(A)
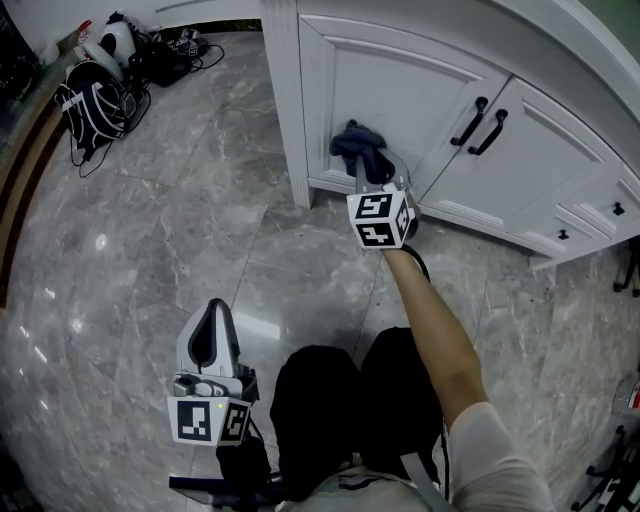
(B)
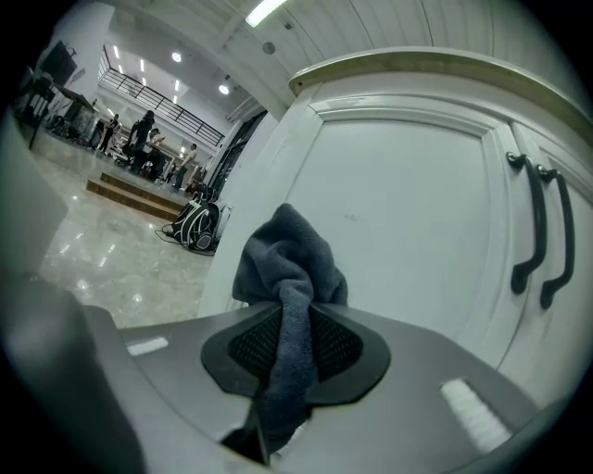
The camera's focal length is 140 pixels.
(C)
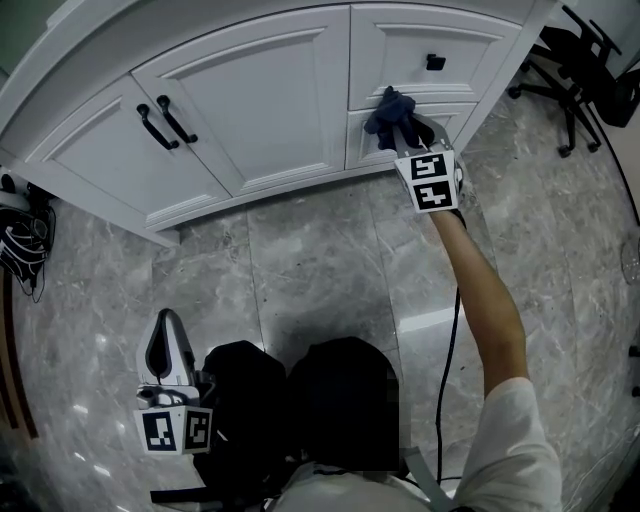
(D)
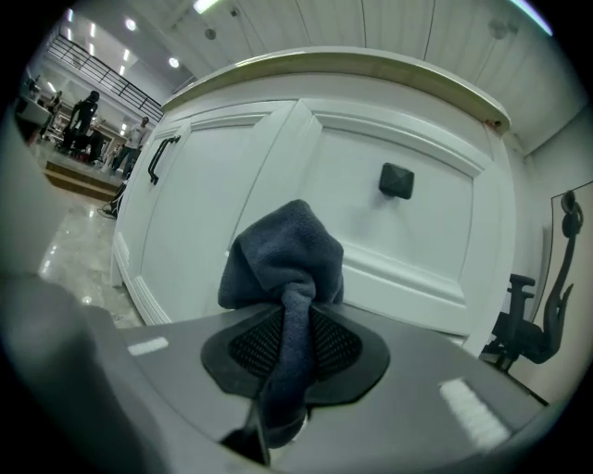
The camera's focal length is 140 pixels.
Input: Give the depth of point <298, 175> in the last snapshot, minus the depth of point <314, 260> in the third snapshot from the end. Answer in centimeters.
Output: 2.8 cm.
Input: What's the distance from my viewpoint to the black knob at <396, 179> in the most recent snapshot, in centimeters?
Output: 9.9 cm.
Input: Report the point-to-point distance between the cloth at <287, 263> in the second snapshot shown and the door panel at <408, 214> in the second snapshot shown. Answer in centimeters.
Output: 9.7 cm.
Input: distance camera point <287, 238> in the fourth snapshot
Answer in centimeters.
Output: 10.6 cm.
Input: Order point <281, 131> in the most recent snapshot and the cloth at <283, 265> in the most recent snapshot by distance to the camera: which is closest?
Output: The cloth at <283, 265> in the most recent snapshot.
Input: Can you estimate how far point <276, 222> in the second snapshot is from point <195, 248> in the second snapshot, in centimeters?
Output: 112.3 cm.
